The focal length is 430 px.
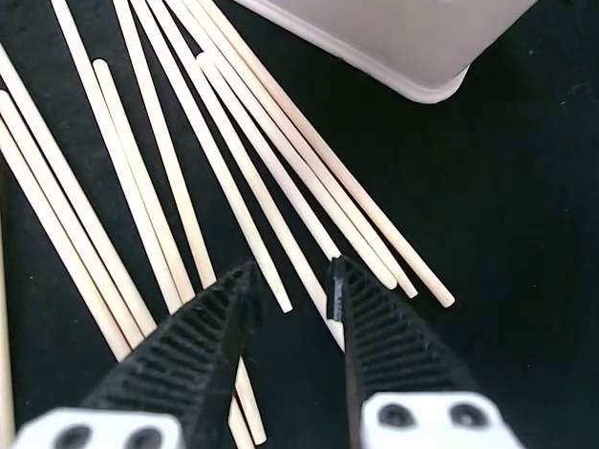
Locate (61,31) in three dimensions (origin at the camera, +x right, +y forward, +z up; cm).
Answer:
(-9.9, 17.9, 8.1)

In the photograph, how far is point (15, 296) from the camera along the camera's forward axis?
16.2 centimetres

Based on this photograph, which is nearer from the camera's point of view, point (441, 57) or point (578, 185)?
point (441, 57)

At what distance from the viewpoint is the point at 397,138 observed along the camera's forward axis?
0.622ft

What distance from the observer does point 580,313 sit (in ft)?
0.612

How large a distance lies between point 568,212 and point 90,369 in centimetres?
20.7

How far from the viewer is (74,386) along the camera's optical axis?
16.0 cm

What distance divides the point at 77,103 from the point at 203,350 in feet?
0.427

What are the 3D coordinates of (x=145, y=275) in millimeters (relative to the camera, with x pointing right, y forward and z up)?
(-60, 168, -20)

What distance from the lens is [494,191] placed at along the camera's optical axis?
19.1cm

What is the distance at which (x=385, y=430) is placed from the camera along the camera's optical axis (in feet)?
0.241

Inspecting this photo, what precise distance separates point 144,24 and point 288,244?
111 mm

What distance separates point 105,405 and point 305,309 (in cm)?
10.0

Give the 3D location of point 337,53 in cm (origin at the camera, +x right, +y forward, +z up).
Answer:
(1.7, 19.0, 7.5)

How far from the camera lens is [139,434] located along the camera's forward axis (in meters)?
0.073

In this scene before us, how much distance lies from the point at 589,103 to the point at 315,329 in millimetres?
164

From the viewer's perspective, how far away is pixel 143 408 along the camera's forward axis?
0.263 ft

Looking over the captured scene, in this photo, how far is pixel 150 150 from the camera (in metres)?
0.175

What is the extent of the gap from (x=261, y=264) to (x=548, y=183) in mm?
132
